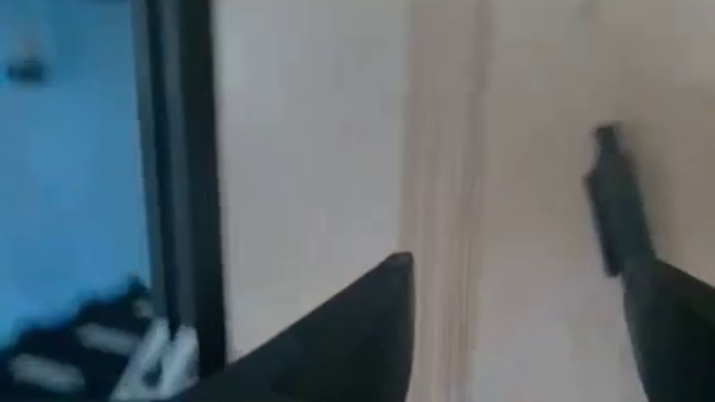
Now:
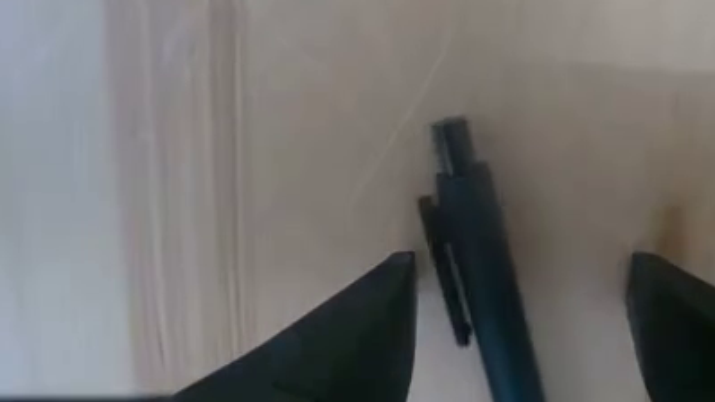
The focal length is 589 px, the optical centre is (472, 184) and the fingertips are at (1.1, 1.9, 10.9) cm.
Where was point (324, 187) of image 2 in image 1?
[530, 169]
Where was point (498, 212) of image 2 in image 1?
[641, 184]
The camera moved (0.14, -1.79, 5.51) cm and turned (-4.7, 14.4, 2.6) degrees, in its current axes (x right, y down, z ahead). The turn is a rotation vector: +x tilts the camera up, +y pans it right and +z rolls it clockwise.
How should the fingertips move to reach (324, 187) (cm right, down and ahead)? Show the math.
Match in image 1: (530, 169)
Lens distortion: small
With the camera's turn undone = (530, 169) rotated by (4.7, -14.4, -2.6) degrees = (379, 121)
Parallax in y = 121 − 187 = -66 px
Pixels from centre = 121 − 184 = -63 px
Depth = (focal length × move down − pixels from centre × move ahead) ÷ parallax = (589 × (-1.79) − (-63) × 5.51) ÷ (-66) = (-1054.31 − (-347.13)) ÷ (-66) = -707.18 ÷ (-66) = 10.7 cm
Right of the camera = (x − centre x) × depth ÷ focal length = (324 − 472) × 10.7 ÷ 589 = -2.7 cm
Down from the camera = (y − centre y) × depth ÷ focal length = (187 − 184) × 10.7 ÷ 589 = 0.1 cm
Offset = (right, down, depth) − fingertips = (-2.7, 0.1, 10.7) − (1.1, 1.9, 10.9) = (-3.8, -1.8, -0.2) cm
If I closed now, would that point be between the fingertips? maybe
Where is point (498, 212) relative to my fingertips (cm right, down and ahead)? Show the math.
Match in image 1: (641, 184)
Lens distortion: small
With the camera's turn undone = (641, 184) rotated by (4.7, -14.4, -2.6) degrees = (488, 132)
Parallax in y = 132 − 212 = -80 px
Pixels from centre = 132 − 184 = -52 px
Depth = (focal length × move down − pixels from centre × move ahead) ÷ parallax = (589 × (-1.79) − (-52) × 5.51) ÷ (-80) = (-1054.31 − (-286.52)) ÷ (-80) = -767.79 ÷ (-80) = 9.6 cm
Right of the camera = (x − centre x) × depth ÷ focal length = (498 − 472) × 9.6 ÷ 589 = 0.4 cm
Down from the camera = (y − centre y) × depth ÷ focal length = (212 − 184) × 9.6 ÷ 589 = 0.5 cm
Offset = (right, down, depth) − fingertips = (0.4, 0.5, 9.6) − (1.1, 1.9, 10.9) = (-0.7, -1.4, -1.3) cm
If I closed now, would that point be between the fingertips? maybe
